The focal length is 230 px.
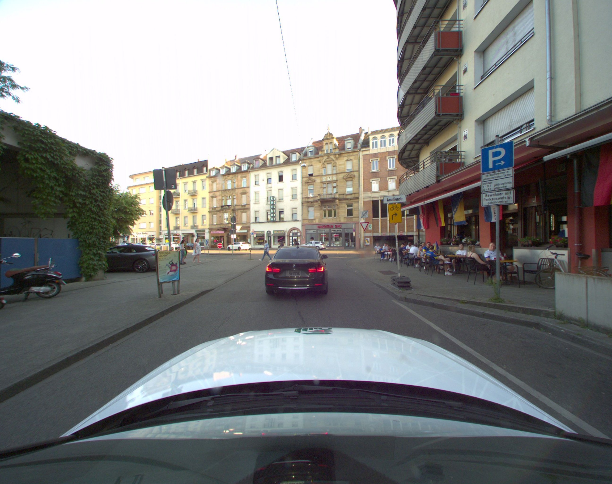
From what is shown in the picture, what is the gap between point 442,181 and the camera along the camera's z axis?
993cm

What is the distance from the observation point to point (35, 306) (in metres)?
5.19

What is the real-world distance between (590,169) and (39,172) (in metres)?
15.2

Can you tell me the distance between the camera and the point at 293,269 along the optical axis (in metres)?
5.99

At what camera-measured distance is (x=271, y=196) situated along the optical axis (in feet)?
149

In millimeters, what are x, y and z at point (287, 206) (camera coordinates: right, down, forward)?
(-4347, -6384, 43945)

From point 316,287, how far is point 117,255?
11.2 m

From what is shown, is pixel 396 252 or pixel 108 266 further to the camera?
pixel 396 252

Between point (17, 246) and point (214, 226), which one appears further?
point (214, 226)

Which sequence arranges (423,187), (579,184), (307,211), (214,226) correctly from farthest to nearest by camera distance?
(214,226)
(307,211)
(423,187)
(579,184)

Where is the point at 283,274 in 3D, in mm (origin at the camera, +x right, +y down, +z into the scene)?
(-692, 861, 5962)

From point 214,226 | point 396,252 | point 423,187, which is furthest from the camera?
point 214,226

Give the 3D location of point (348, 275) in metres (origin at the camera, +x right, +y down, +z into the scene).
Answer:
(1.75, 1.55, 10.46)

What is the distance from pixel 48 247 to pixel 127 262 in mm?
4053

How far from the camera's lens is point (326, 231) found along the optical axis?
135ft

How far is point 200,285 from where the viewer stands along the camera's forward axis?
8.36 m

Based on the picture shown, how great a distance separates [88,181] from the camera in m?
8.78

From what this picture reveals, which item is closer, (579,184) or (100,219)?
(579,184)

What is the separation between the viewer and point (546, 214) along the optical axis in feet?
25.0

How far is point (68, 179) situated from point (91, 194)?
90 centimetres

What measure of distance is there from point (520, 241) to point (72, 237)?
16.4 metres

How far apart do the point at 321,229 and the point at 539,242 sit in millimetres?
34390

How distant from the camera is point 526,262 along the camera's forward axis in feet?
23.2
